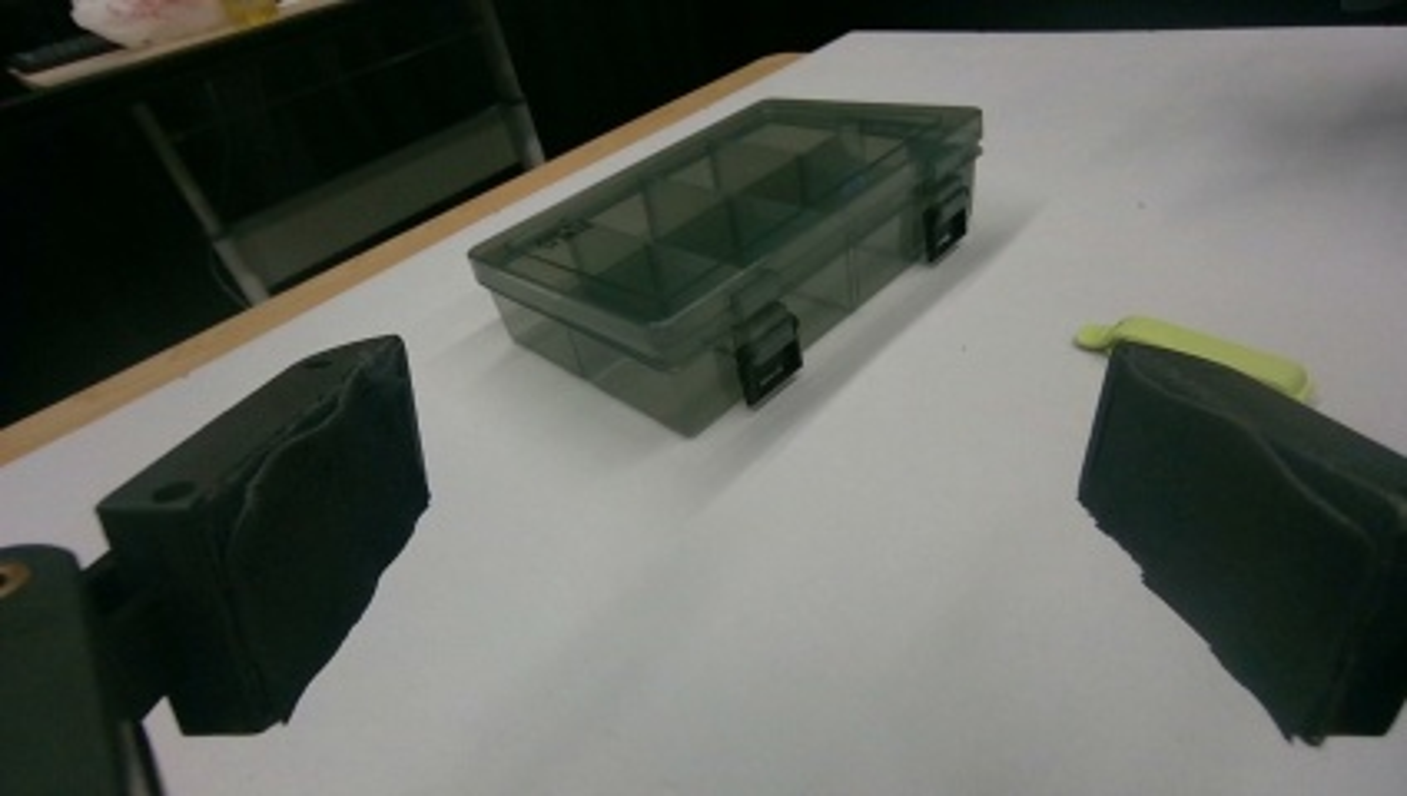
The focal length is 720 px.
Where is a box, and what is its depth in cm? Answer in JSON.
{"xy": [741, 300], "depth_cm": 24.1}
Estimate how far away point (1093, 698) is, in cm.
16.1
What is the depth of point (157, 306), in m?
1.541
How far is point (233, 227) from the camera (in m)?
1.493
